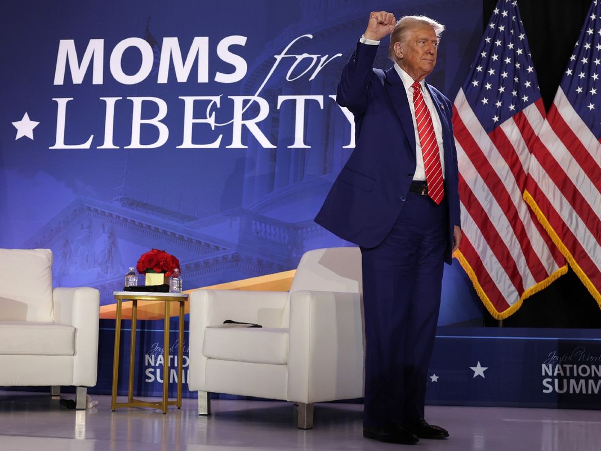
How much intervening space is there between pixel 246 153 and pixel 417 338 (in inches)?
104

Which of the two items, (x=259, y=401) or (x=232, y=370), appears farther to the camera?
(x=259, y=401)

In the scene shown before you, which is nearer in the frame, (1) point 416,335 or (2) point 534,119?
(1) point 416,335

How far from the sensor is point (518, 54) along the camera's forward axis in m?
4.88

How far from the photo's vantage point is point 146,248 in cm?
525

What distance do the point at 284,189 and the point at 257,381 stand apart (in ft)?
6.62

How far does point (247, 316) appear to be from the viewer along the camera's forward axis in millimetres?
3798

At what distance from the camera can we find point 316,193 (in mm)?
5085

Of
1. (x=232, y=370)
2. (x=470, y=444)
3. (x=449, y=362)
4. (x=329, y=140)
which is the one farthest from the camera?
(x=329, y=140)

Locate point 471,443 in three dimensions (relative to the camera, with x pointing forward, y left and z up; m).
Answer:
(2.83, -0.65, -0.82)

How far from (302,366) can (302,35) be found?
2847mm

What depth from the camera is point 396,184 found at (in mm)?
2780

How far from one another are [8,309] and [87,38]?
7.61 feet

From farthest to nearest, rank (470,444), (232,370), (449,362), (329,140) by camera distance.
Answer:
1. (329,140)
2. (449,362)
3. (232,370)
4. (470,444)

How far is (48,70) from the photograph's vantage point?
553 centimetres

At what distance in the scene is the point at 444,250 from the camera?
2958mm

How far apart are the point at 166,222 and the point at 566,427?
3.00 m

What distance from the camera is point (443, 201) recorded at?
293 cm

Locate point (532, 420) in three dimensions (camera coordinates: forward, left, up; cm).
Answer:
(357, -110, -93)

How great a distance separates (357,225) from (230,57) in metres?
2.88

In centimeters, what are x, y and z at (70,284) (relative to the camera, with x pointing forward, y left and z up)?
(530, 161, -42)

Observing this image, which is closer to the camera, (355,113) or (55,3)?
(355,113)

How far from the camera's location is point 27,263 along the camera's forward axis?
4.21m
